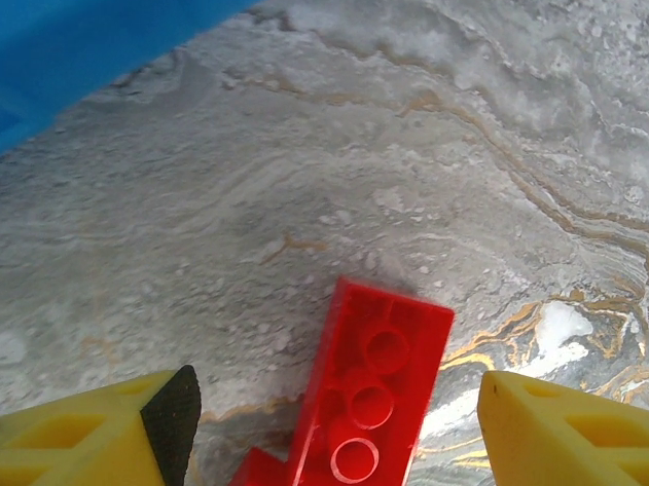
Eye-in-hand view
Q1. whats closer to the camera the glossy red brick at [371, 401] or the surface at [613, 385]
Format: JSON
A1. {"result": "glossy red brick at [371, 401]"}

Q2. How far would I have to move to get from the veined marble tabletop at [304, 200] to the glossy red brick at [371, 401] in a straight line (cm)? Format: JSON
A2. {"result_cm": 6.3}

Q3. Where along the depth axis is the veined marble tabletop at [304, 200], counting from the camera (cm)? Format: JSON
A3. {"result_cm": 12.8}

